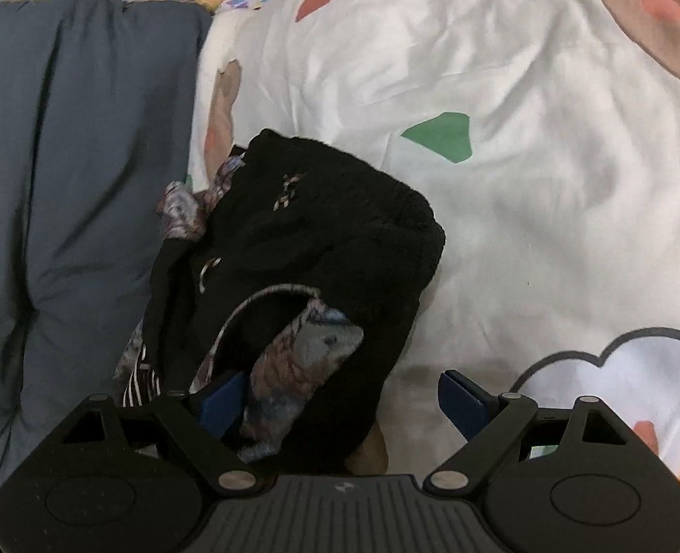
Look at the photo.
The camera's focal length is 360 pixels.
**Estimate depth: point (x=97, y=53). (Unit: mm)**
Around 338 mm.

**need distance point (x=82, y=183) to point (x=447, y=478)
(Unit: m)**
Around 0.501 m.

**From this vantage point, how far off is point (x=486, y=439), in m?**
Around 0.069 m.

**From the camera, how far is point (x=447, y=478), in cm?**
Around 5.6 cm.

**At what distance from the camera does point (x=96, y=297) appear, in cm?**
Around 40.9 cm.

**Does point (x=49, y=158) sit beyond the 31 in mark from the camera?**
No.

